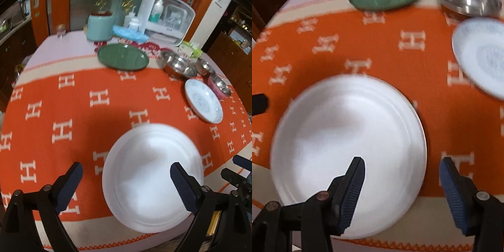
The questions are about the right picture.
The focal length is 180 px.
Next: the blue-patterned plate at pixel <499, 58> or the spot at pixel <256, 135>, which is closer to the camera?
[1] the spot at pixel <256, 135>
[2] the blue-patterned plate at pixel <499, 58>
[2] the blue-patterned plate at pixel <499, 58>
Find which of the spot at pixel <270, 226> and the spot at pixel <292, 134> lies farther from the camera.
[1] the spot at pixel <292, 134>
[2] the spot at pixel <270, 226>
[1] the spot at pixel <292, 134>
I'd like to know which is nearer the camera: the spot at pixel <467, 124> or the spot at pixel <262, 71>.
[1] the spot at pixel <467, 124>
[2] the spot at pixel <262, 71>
[1] the spot at pixel <467, 124>
